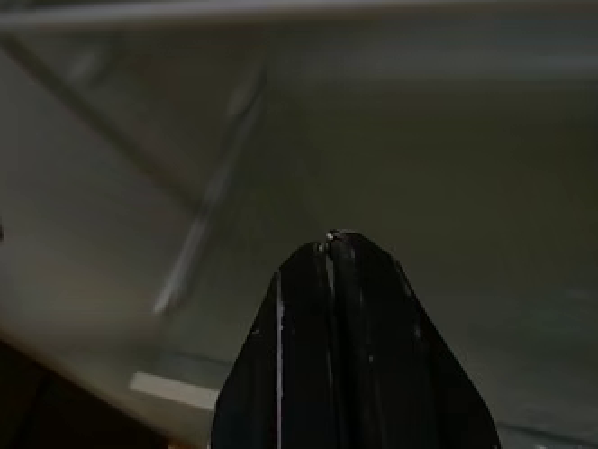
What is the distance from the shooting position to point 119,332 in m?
0.509

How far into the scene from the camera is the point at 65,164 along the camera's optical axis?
0.430 m

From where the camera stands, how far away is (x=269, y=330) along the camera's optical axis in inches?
3.42

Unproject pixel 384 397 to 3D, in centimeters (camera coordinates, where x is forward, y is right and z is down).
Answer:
(7.5, 0.8, 1.7)

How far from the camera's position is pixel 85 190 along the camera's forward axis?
17.68 inches

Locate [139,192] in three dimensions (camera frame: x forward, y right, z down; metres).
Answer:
(0.499, -0.110, -0.023)

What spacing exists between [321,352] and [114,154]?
0.408 meters

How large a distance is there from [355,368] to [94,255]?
41.6 cm

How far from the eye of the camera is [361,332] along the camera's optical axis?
8.2 centimetres

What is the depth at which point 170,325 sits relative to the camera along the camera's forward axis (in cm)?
54.1

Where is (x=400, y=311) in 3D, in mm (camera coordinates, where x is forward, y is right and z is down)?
(85, 12, 10)

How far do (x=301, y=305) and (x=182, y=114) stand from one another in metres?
0.453

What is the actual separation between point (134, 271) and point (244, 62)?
0.189 m

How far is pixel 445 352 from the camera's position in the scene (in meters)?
0.083

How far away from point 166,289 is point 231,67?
178mm

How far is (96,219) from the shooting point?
0.465m

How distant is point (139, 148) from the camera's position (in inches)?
19.24
